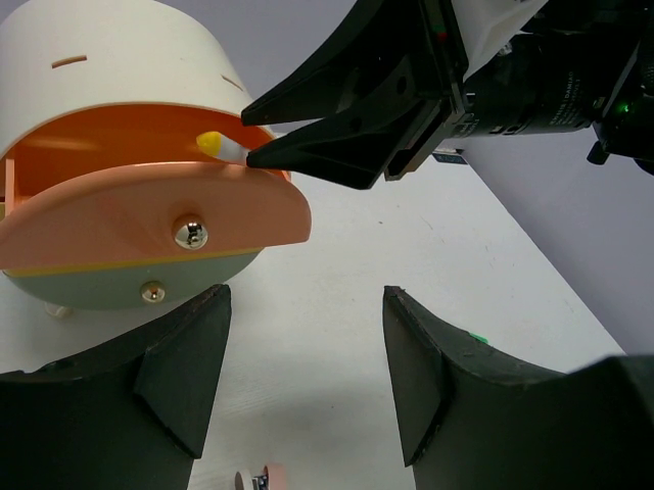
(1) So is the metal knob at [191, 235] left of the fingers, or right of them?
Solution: left
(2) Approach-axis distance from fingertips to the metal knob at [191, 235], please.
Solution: roughly 0.083 m
